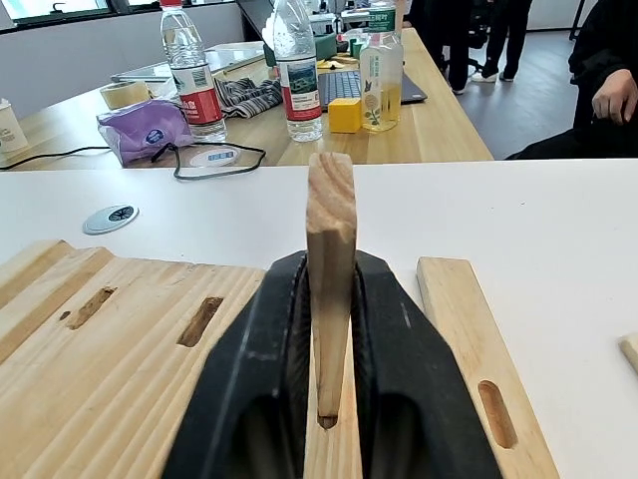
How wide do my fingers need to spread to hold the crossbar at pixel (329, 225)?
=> 11 mm.
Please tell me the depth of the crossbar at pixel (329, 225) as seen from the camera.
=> 73 mm.
